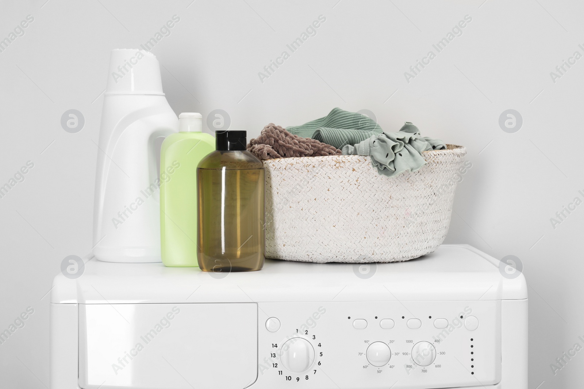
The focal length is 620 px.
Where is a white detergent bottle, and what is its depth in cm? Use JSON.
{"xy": [131, 159], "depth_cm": 89.9}
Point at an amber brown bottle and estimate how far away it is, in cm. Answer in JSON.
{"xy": [230, 206], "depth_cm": 83.1}
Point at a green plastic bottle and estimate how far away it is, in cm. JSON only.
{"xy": [181, 189], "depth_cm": 87.1}
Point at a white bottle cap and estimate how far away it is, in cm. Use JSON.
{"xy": [134, 73], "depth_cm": 90.8}
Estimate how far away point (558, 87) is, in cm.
108.2
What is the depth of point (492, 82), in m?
1.092
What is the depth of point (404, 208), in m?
0.859
